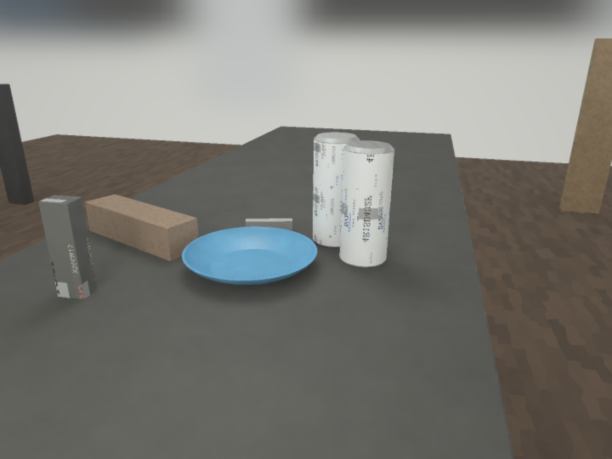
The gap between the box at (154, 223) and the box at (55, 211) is 87mm.
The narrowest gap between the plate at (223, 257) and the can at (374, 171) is 28mm.
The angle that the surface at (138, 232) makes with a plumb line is 0 degrees.
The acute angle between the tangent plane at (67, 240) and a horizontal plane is 90 degrees.
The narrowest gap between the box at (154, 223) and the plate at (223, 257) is 9mm.
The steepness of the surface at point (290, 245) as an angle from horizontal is 31 degrees.
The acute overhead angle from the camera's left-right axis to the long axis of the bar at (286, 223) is 3 degrees.
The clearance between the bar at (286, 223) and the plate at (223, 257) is 40mm.
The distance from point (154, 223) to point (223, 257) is 87mm.
